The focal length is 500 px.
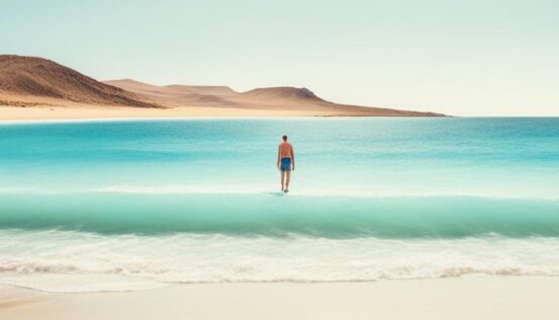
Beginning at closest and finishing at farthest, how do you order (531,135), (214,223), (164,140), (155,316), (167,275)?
1. (155,316)
2. (167,275)
3. (214,223)
4. (164,140)
5. (531,135)

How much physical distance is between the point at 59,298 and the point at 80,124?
51583 millimetres

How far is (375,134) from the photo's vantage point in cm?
4559

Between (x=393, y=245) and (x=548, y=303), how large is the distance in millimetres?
2731

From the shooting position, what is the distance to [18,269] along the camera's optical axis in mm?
6565

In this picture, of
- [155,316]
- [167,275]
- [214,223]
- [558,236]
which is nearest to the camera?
[155,316]

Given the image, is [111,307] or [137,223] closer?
[111,307]

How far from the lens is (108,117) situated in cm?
6970

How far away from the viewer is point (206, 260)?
22.2 ft

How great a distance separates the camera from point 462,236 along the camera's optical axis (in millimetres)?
7714

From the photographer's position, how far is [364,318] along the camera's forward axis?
457cm

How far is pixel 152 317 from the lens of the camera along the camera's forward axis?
15.9 ft

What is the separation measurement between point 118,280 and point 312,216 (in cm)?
409

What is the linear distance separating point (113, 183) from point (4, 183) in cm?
257

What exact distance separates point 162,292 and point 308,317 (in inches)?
67.0

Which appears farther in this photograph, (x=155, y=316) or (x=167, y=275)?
(x=167, y=275)

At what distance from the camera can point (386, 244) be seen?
7342 mm

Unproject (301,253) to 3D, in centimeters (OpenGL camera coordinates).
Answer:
(34, -125, -701)

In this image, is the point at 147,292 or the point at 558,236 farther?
the point at 558,236

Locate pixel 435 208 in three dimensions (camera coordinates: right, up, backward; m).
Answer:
(3.15, -0.97, -9.94)

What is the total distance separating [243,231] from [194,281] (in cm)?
255

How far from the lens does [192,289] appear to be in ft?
18.5

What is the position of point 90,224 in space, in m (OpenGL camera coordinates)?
(-3.12, -1.04, -9.30)
